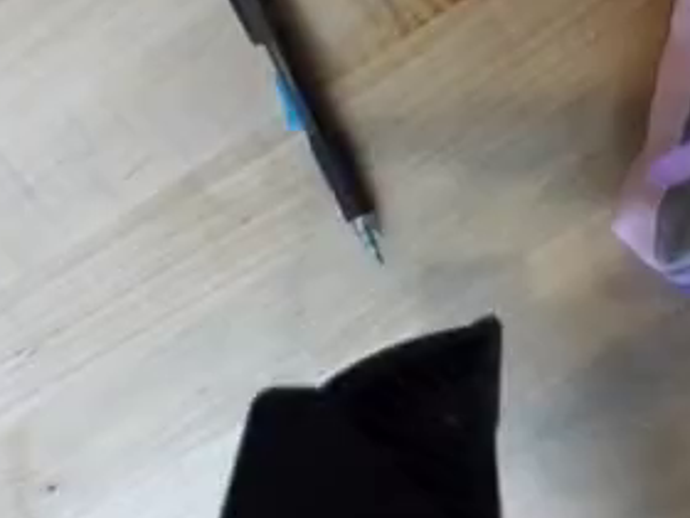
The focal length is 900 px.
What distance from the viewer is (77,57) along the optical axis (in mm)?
367

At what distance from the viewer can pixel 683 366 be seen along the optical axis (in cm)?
32.2

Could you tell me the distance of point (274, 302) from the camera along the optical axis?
35.6 cm

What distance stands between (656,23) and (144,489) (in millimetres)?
268

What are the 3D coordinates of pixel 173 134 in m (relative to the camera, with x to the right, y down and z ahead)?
(-0.063, -0.047, 0.361)

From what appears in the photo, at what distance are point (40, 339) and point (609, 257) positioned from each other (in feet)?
0.74

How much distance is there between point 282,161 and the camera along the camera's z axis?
35.2 cm

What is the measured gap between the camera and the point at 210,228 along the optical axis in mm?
360

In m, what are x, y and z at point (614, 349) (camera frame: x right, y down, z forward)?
(0.102, 0.034, 0.328)

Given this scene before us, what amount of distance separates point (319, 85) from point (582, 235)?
11.4 centimetres

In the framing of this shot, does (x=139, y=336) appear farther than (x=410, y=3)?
Yes

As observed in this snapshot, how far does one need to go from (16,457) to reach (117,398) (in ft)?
0.16

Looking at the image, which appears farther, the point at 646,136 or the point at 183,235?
the point at 183,235

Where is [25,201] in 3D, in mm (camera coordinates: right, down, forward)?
(-120, -22, 376)

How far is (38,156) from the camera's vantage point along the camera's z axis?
1.225ft

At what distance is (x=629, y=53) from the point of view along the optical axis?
0.32 meters

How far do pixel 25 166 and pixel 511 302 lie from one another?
7.63 inches

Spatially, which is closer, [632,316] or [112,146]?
[632,316]

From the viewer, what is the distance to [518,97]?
1.082 feet

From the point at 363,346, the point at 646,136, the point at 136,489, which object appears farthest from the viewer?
the point at 136,489

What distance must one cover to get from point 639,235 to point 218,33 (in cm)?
17.4

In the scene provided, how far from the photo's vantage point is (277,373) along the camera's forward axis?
1.175 feet

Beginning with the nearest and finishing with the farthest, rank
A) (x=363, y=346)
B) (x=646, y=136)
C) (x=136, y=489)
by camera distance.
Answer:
(x=646, y=136) < (x=363, y=346) < (x=136, y=489)
